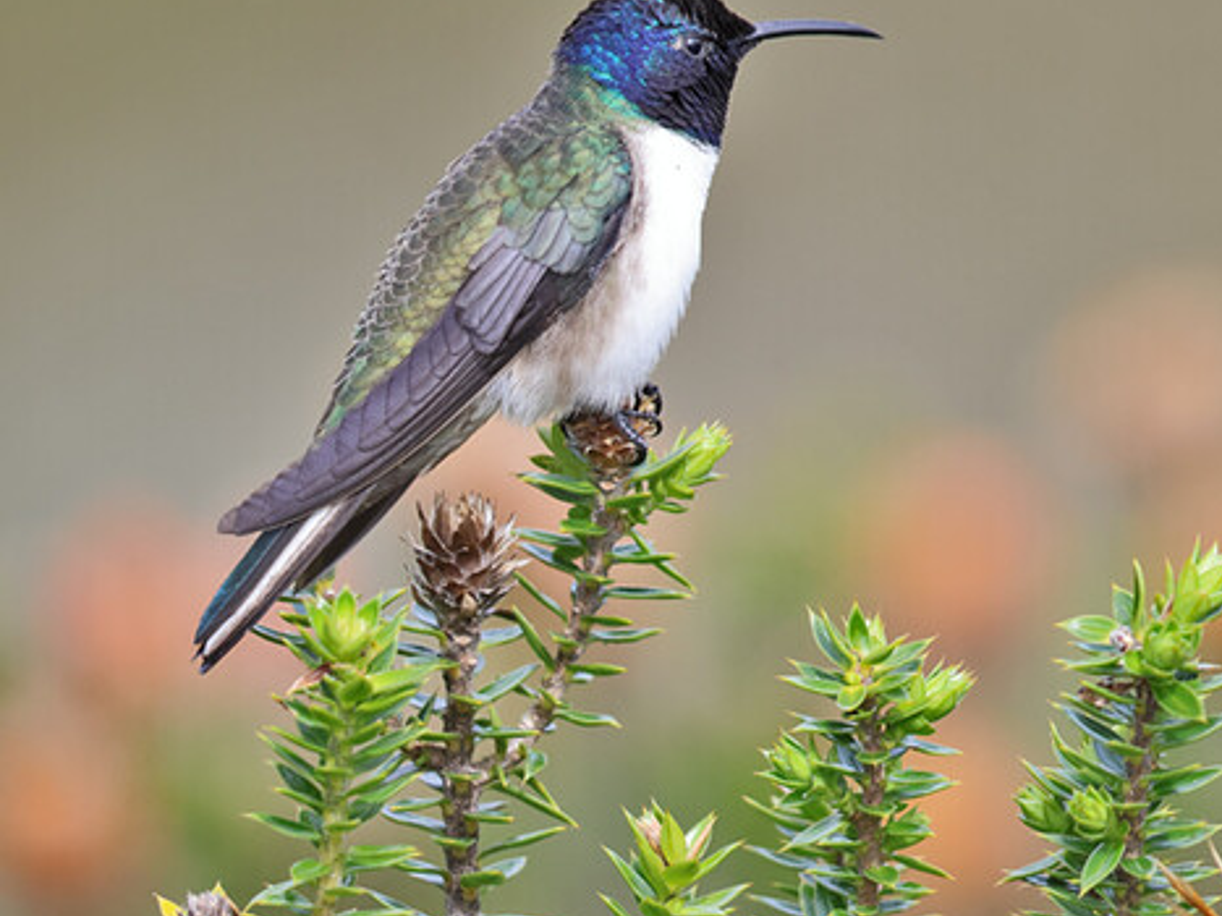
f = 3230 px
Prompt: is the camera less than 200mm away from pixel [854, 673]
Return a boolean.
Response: false

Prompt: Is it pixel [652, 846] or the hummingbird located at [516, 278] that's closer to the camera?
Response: pixel [652, 846]

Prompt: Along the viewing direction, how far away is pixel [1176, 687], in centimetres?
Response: 26.7cm

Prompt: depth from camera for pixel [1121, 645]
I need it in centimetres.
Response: 26.9cm

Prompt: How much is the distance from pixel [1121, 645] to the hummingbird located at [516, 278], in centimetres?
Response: 15.7cm

